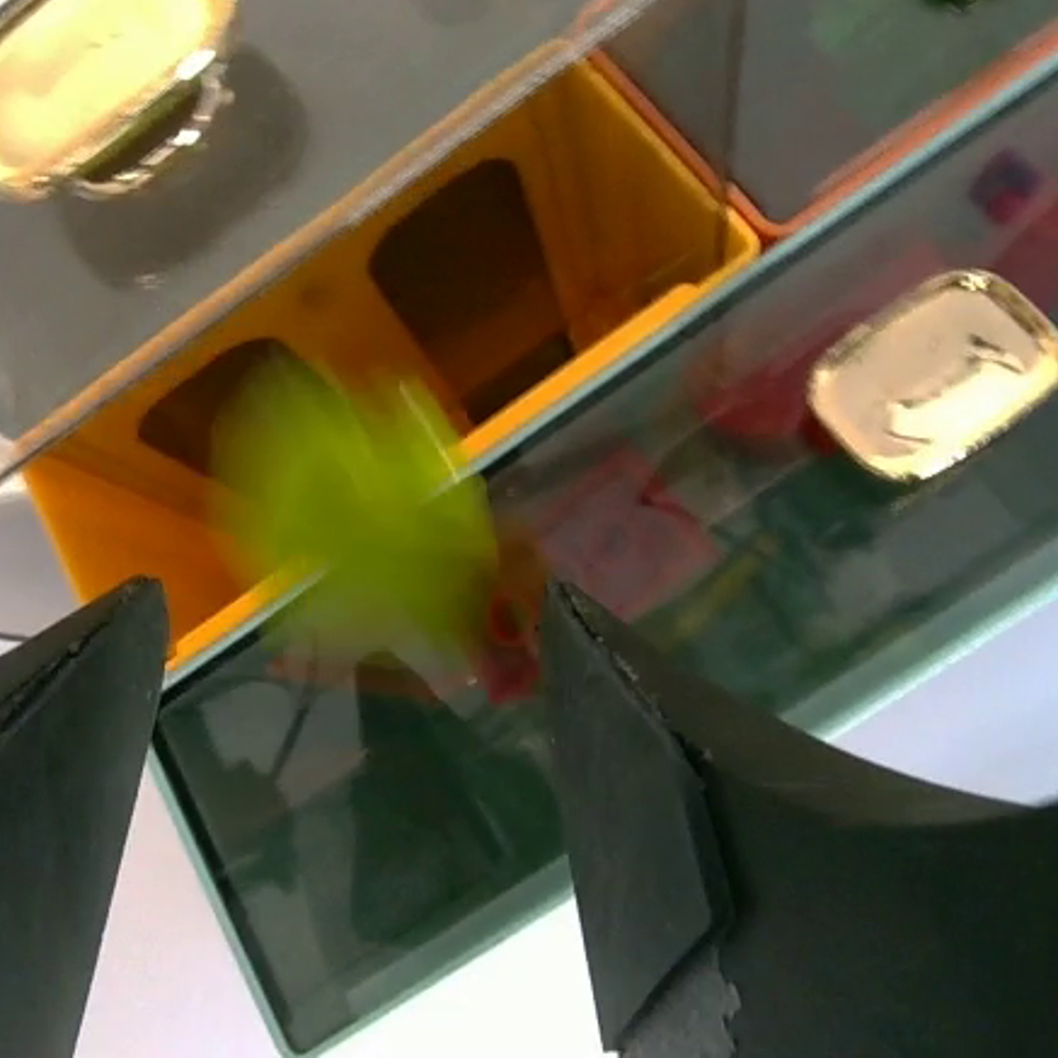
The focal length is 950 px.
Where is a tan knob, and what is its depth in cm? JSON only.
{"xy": [88, 54], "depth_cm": 11.4}
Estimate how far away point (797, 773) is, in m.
0.074
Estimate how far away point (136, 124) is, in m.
0.113
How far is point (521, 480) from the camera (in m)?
0.190
